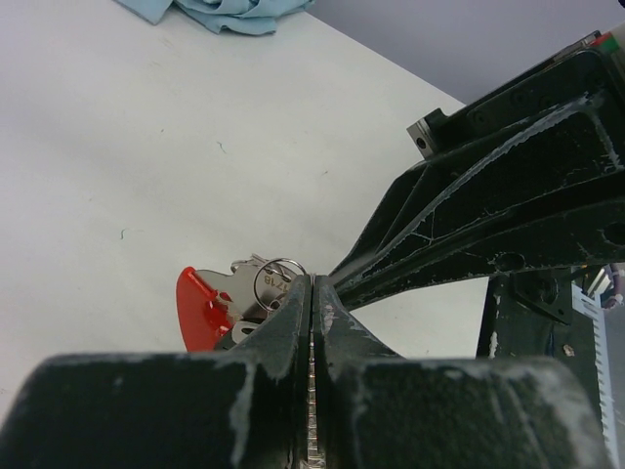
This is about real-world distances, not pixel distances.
Kindly provide the distance between point (174, 219) and point (531, 405).
roughly 31.9 centimeters
Does the camera see point (484, 273) at a greater distance than point (174, 219)?
no
What distance is point (433, 149) from the camera at?
roughly 17.9 centimeters
Point (308, 236) and point (572, 182): which is further from the camera?
point (308, 236)
Which has the larger distance to the camera, point (531, 405) or point (36, 350)?
point (36, 350)
What's the spatial distance between point (484, 273) and point (572, 182)?
roughly 4.2 centimeters
Work out how far point (308, 236) is from point (433, 149).
roughly 19.0 centimeters
